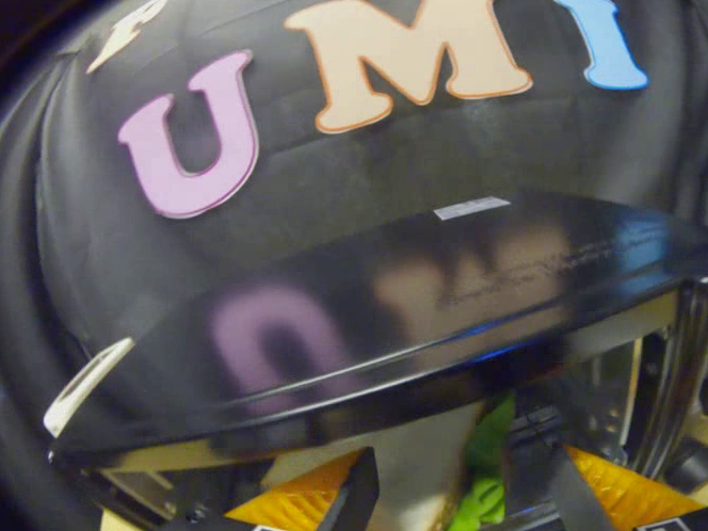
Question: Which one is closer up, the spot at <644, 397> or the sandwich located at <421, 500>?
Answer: the spot at <644, 397>

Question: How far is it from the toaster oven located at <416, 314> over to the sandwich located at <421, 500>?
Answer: 94 mm

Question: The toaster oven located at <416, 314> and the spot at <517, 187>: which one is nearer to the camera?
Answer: the toaster oven located at <416, 314>

